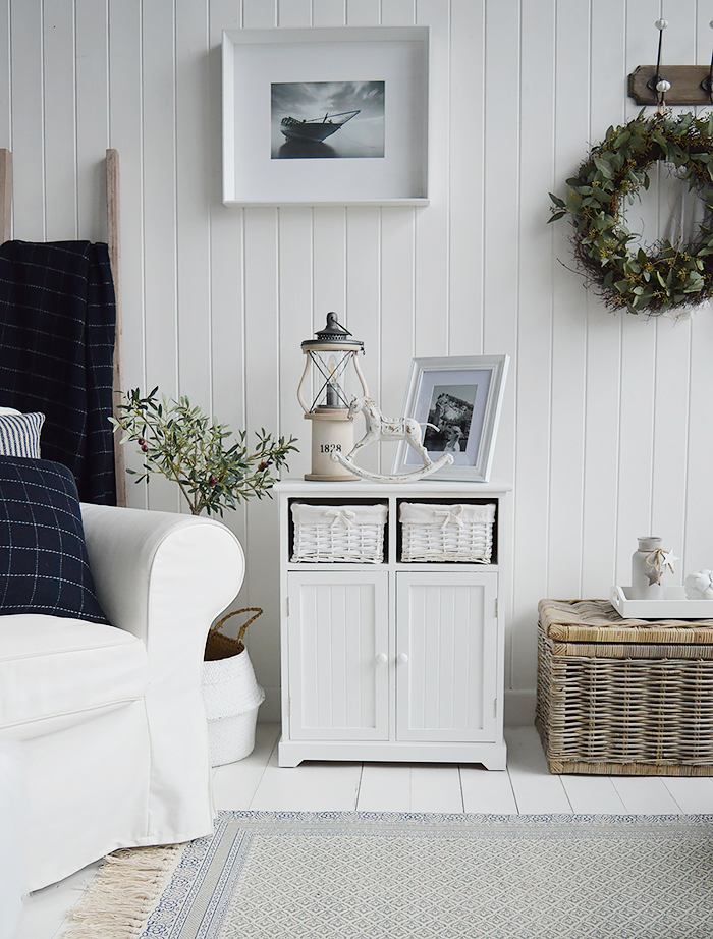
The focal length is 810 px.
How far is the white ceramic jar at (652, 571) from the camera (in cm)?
216.8
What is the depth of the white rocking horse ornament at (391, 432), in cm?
218.9
